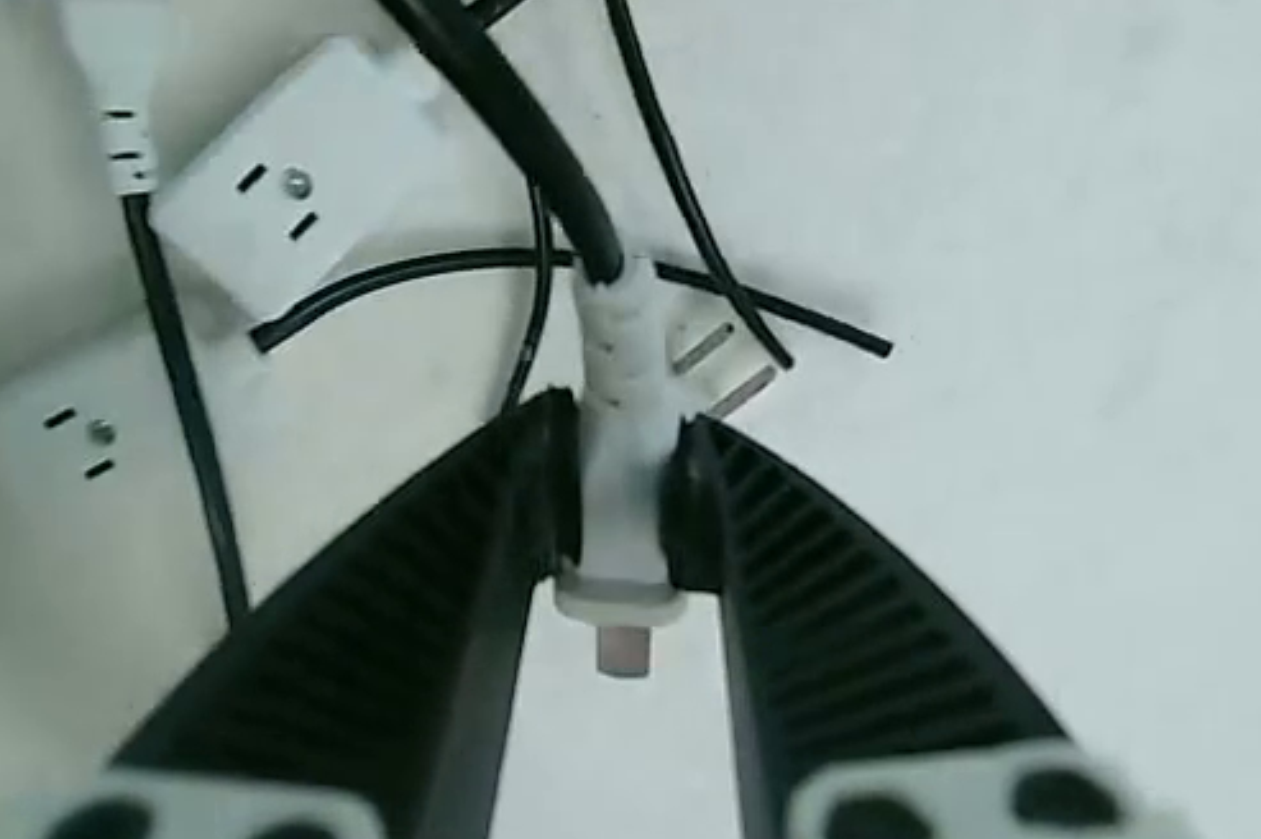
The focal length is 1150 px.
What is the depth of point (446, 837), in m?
0.08
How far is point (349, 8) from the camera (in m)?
0.21
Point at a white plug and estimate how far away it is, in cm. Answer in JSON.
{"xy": [310, 172], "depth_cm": 20.1}
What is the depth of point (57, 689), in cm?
24.9
